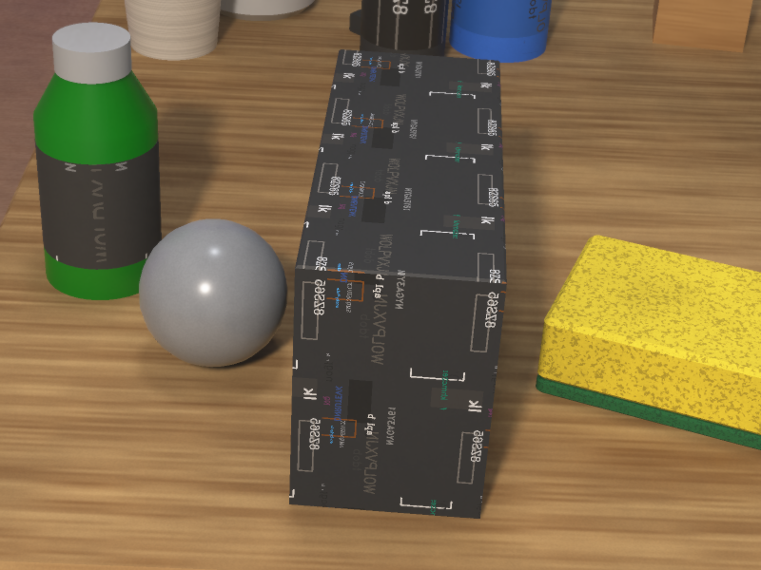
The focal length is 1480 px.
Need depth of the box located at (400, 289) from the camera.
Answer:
459mm
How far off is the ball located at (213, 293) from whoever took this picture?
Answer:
539mm
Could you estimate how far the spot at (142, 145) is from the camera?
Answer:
585mm
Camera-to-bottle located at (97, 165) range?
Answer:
578mm
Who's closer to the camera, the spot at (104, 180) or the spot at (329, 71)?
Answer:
the spot at (104, 180)
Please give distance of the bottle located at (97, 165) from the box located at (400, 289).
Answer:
174mm
